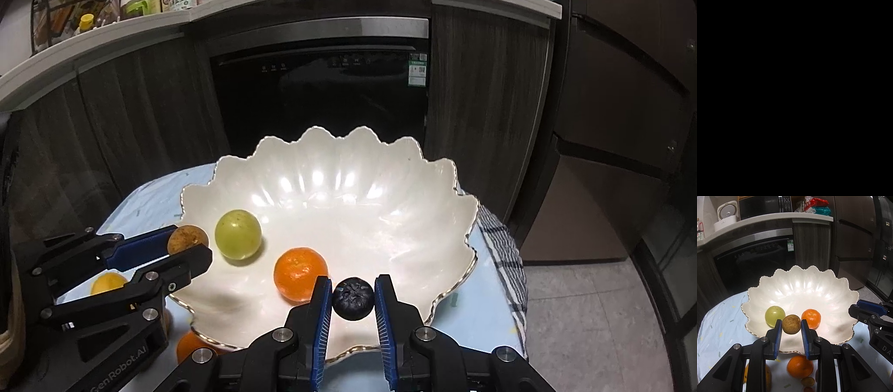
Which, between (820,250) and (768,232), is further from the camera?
(820,250)

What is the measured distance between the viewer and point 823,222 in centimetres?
53.9

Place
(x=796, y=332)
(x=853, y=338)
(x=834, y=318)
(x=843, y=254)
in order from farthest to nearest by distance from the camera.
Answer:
(x=843, y=254) → (x=834, y=318) → (x=853, y=338) → (x=796, y=332)

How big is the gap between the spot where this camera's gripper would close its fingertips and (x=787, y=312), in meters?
0.118

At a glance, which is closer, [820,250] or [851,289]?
[820,250]

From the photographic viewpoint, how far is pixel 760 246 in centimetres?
52.2

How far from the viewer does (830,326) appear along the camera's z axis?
198 mm

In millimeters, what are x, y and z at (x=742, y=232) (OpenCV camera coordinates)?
(-323, -393, 419)

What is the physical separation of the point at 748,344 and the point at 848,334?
21.5 centimetres

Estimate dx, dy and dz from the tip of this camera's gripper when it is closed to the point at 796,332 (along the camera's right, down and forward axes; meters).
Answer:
(0.007, 0.006, -0.021)

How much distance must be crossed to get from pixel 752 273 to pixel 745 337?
53.3 cm

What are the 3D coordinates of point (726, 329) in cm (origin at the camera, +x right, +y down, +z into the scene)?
(-19.8, 10.2, 20.1)

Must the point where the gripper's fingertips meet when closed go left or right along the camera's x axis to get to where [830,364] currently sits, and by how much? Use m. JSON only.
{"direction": "right", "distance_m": 0.031}

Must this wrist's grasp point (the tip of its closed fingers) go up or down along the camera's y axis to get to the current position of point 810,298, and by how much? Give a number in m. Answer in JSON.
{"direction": "up", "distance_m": 0.028}

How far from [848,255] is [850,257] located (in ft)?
0.181

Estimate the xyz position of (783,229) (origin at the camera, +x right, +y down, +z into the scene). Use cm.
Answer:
(-7.2, -43.1, 50.2)

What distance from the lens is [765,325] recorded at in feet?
0.642

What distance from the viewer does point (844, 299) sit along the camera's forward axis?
22.8 centimetres

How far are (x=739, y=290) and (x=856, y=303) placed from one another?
75.2cm

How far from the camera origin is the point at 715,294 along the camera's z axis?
18.48 inches

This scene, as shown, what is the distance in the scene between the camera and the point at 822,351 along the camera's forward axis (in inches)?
2.42

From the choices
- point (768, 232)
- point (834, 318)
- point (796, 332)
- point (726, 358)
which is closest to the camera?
point (726, 358)

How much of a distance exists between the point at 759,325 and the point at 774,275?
0.175m

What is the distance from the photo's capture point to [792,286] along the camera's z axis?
0.315 metres

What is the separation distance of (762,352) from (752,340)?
0.163m

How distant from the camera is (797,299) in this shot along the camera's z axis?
285mm

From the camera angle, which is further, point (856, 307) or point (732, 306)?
point (732, 306)
